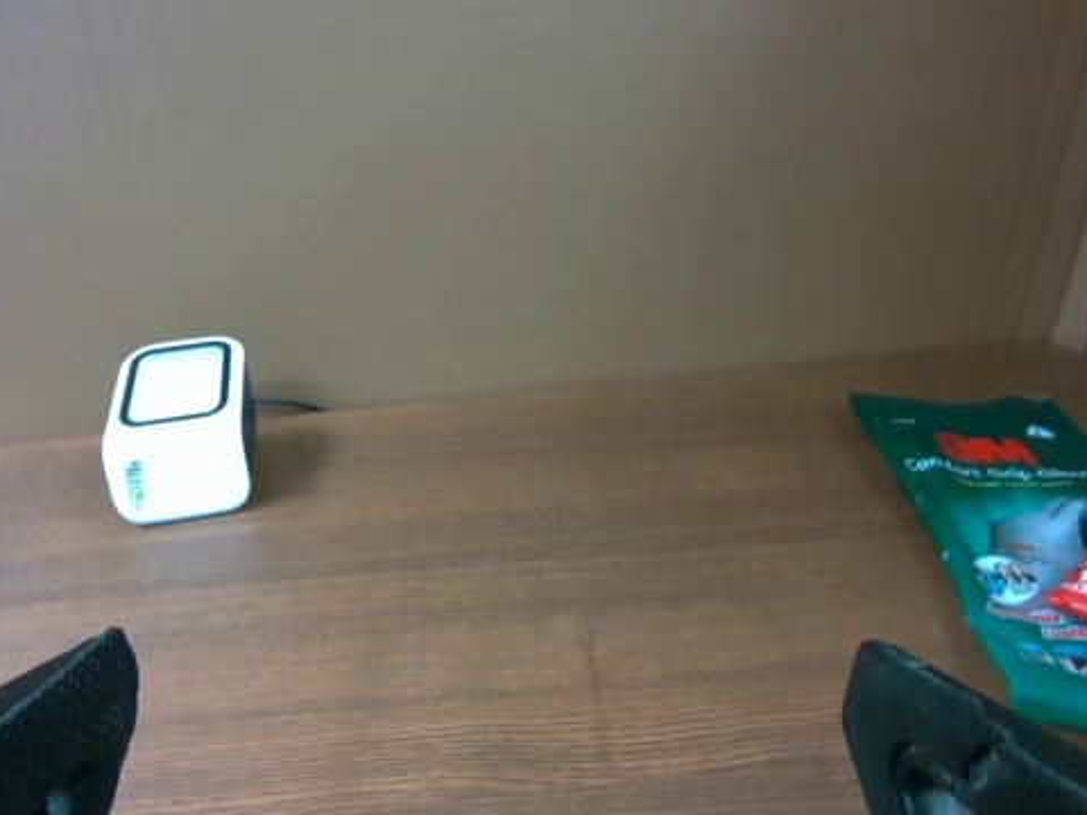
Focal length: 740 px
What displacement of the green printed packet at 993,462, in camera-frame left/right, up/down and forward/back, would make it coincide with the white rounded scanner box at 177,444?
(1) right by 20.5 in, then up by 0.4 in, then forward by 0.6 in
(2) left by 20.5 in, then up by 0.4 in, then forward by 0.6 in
2
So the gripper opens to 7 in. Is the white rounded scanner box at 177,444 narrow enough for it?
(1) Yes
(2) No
1
